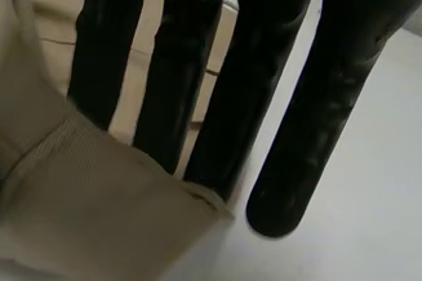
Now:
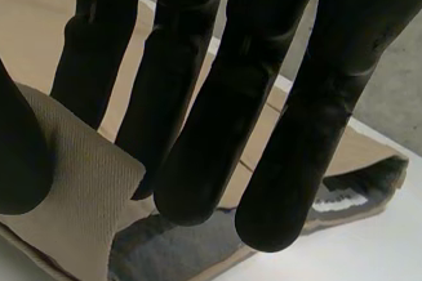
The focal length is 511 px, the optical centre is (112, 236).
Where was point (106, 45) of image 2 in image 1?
moved
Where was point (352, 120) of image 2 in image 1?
hidden
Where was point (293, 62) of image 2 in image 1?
out of view
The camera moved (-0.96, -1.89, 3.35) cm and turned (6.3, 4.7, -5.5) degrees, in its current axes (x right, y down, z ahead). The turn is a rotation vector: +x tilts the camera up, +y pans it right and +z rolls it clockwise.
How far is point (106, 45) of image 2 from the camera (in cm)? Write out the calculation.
In image 1: it moved, so can't triangulate
Depth by eye ≈ 14.6 cm
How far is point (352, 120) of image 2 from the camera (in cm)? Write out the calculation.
In image 1: hidden, so can't triangulate
Depth by eye ≈ 61.2 cm
